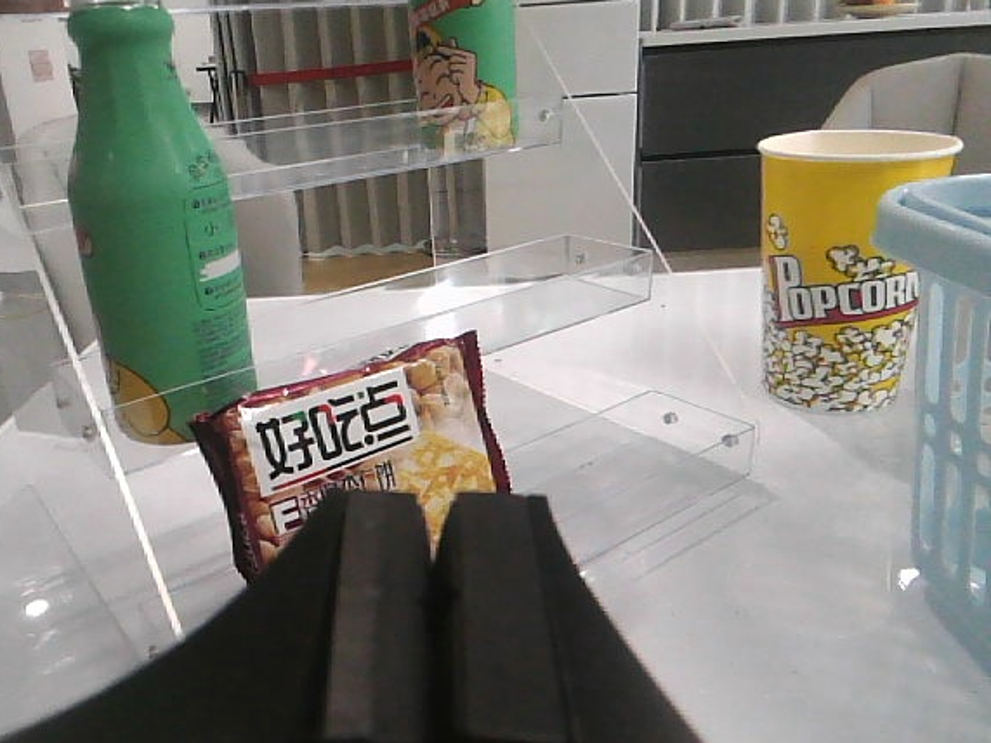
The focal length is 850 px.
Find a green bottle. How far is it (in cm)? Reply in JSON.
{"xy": [160, 216], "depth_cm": 34.7}
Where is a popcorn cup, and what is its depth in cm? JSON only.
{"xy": [844, 268], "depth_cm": 54.3}
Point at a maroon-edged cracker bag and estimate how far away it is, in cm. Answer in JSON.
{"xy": [358, 447], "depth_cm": 37.0}
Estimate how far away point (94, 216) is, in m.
0.35
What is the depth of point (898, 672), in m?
0.36
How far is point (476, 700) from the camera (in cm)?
7.3
